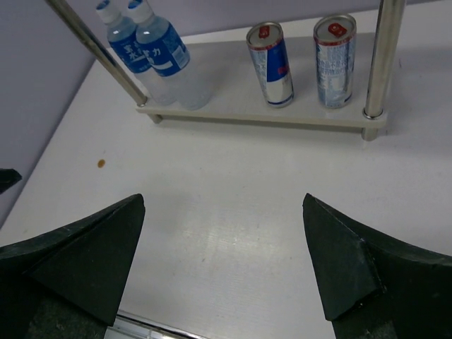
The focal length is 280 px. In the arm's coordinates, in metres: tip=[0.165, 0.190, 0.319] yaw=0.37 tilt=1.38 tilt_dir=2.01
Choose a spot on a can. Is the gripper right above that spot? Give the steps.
Can: pixel (265, 42)
Spot straight below the gripper: (298, 275)
Error right in the image ≈ 0.011 m (measured parallel to the ground, though from here the point appears left of the landing spot)
Error up in the image ≈ 0.274 m
Image right, in the arm's axes = (cos(yaw), sin(yaw)) = (cos(0.37), sin(0.37)) = (0.932, 0.362)
Image up, in the arm's axes = (-sin(yaw), cos(yaw)) = (-0.362, 0.932)
Move = error right · image right + error up · image up = 0.011 · (0.932, 0.362) + 0.274 · (-0.362, 0.932) = (-0.089, 0.259) m
Goal = tip + move = (0.165, 0.190) + (-0.089, 0.259) = (0.076, 0.449) m
Distance to move = √((-0.089)² + 0.259²) = 0.274 m
Lined up (within 0.02 m)? 0.274 ≥ 0.02, so no
